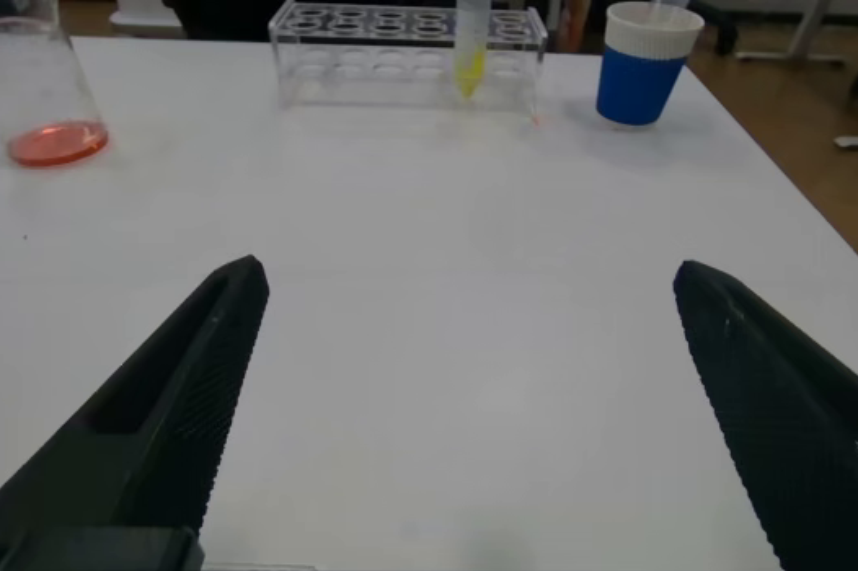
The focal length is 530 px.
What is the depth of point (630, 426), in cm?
26.0
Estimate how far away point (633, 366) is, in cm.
28.7
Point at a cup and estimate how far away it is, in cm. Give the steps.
Location: (651, 30)
Endpoints: (603, 60), (681, 69)
Size in the image = √((681 - 603)² + (69 - 60)²) = 79 px
Physical size ≈ 6.4 cm
Distance = focal length · physical size / size in the image = 530 · 6.4 / 79 = 42.9 cm
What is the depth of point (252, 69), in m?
0.561
